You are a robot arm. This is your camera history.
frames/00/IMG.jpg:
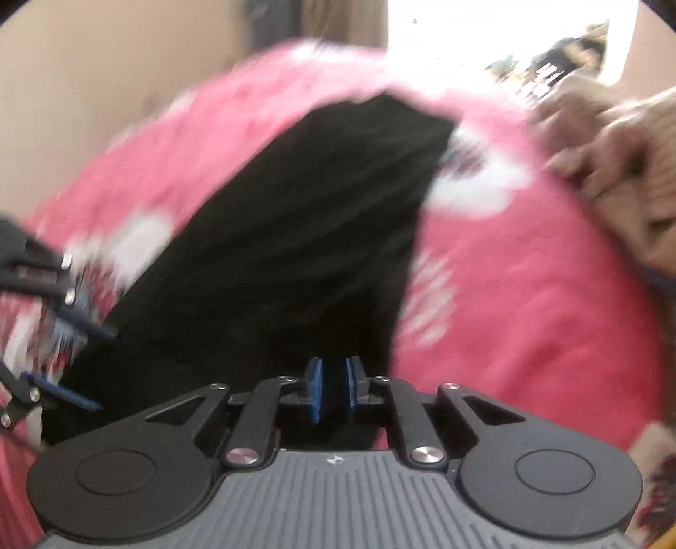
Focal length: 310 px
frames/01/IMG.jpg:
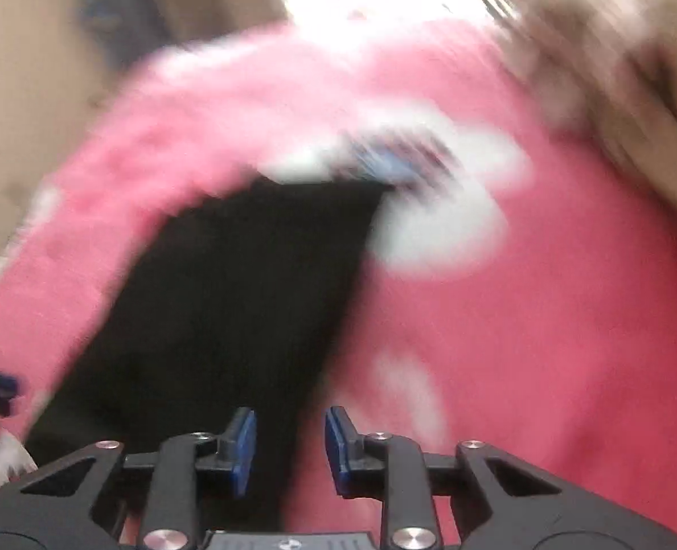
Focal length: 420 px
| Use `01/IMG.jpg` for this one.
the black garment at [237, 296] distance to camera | 282 millimetres |
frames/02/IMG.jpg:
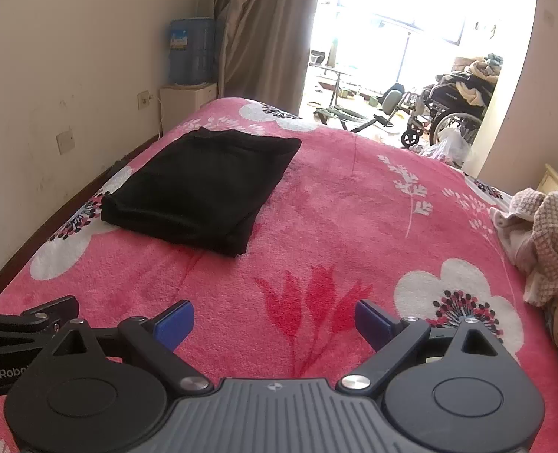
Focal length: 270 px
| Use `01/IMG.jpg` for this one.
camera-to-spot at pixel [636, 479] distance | 163 millimetres |
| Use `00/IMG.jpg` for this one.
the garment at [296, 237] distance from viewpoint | 241 millimetres |
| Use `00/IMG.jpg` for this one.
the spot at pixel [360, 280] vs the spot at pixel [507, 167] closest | The spot at pixel [360, 280] |
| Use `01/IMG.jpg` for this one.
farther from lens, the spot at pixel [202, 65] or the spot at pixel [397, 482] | The spot at pixel [202, 65] |
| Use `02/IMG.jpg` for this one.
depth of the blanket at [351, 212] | 425 millimetres |
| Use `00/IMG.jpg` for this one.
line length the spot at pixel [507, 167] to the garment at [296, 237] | 301 millimetres |
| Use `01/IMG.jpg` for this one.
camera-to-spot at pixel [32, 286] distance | 396 millimetres |
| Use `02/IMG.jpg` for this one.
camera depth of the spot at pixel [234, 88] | 1520 millimetres |
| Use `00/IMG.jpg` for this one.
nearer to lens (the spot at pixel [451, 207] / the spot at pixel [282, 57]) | The spot at pixel [451, 207] |
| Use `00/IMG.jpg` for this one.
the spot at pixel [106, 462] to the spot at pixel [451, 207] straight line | 311 millimetres |
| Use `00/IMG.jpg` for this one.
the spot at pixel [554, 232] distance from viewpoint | 274 millimetres |
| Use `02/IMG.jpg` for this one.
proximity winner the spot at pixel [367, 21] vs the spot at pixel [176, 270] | The spot at pixel [176, 270] |
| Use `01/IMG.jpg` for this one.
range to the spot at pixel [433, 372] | 235 millimetres |
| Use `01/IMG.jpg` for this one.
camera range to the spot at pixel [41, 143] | 1206 millimetres |
